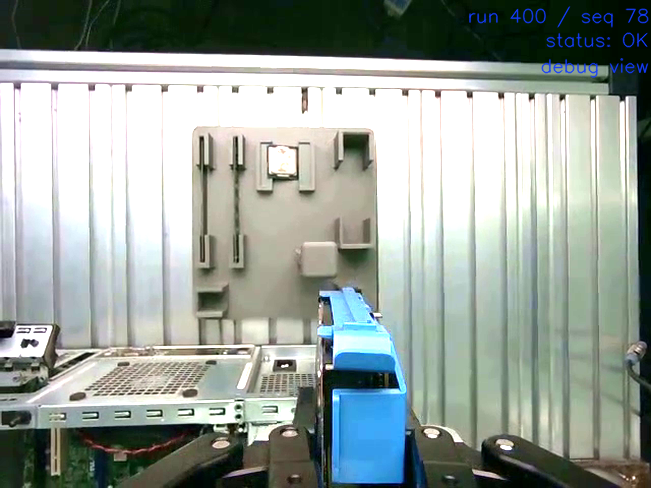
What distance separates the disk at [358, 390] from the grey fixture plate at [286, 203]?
14.3 inches
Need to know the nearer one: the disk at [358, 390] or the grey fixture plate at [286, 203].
the disk
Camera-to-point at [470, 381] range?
19.1 inches
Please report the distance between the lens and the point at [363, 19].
51.8 inches
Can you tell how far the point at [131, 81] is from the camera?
17.8 inches
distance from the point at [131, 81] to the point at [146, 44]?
39.6 inches
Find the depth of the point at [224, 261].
17.7 inches
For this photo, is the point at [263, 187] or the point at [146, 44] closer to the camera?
the point at [263, 187]
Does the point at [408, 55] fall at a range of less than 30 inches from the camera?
no
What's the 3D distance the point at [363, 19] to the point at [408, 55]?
7.4 inches
